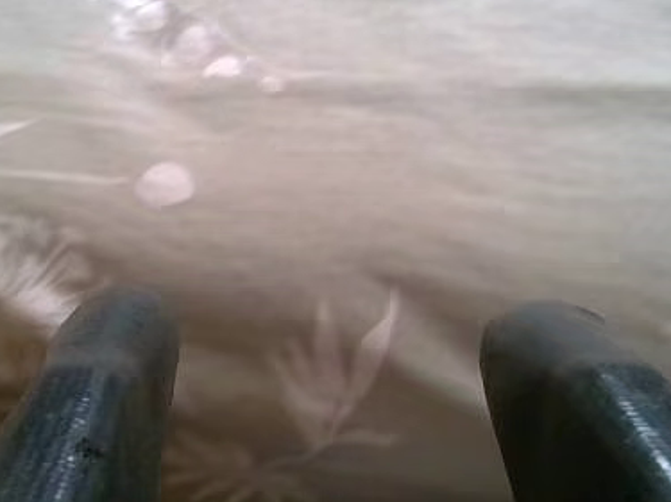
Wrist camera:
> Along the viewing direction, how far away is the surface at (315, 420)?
The surface at (315, 420) sits about 28 centimeters away.
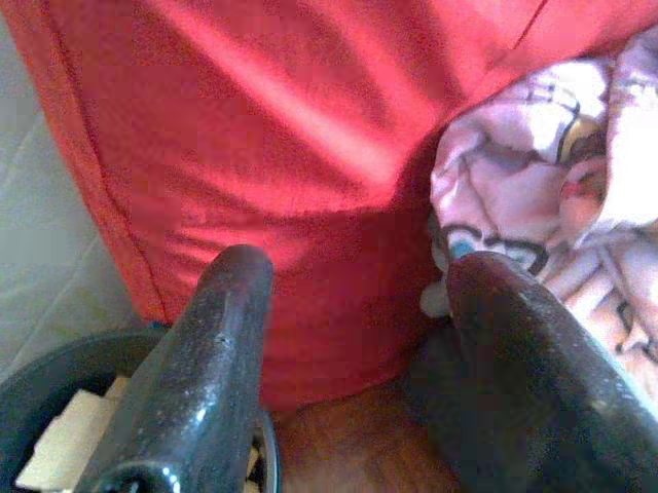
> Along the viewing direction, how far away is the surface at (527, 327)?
The surface at (527, 327) sits about 7 centimeters away.
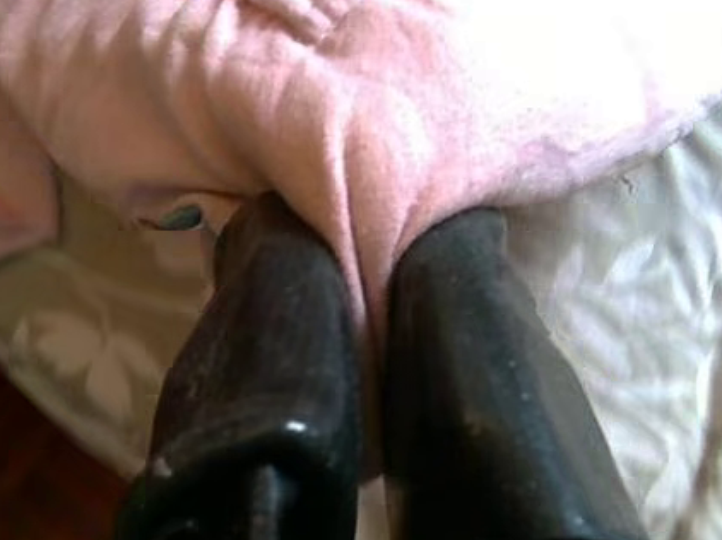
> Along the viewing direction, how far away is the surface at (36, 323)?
The surface at (36, 323) sits about 35 centimeters away.
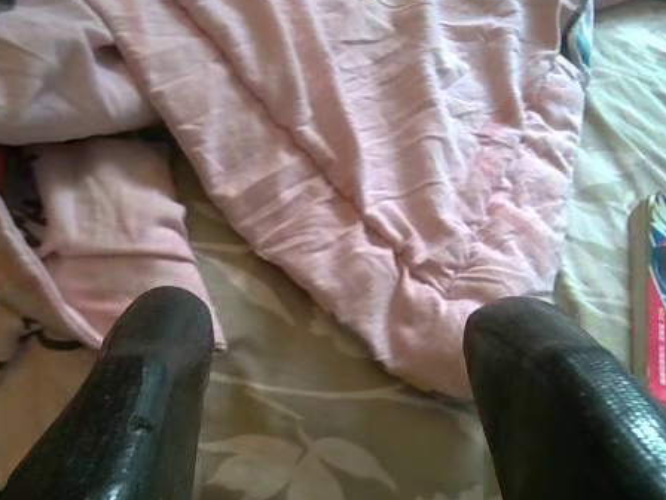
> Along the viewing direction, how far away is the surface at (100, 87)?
The surface at (100, 87) sits about 27 centimeters away.
